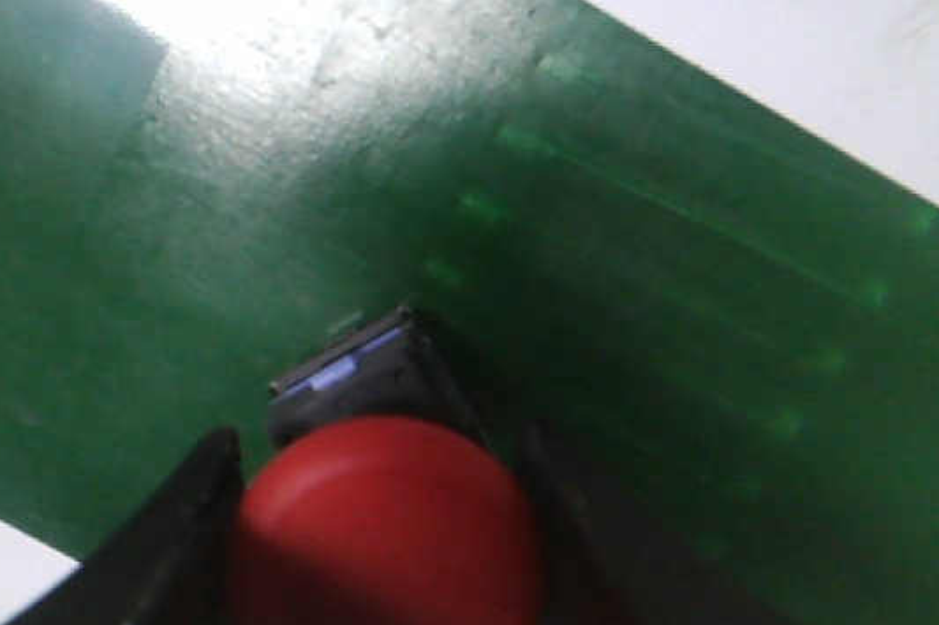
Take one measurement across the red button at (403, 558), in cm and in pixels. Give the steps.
Actual size: about 3.3 cm
Opposite edges: (231, 558), (538, 558)
Apparent size = 538 - 231 = 307 px
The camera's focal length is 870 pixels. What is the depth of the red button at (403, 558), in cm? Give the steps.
Depth = focal length * actual size / apparent size = 870 * 3.3 / 307 = 9.4 cm
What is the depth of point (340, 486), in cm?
9.2
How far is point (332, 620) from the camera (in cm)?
9.0
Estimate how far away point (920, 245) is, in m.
0.168
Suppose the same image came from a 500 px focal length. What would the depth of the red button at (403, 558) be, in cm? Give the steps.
Depth = focal length * actual size / apparent size = 500 * 3.3 / 307 = 5.4 cm
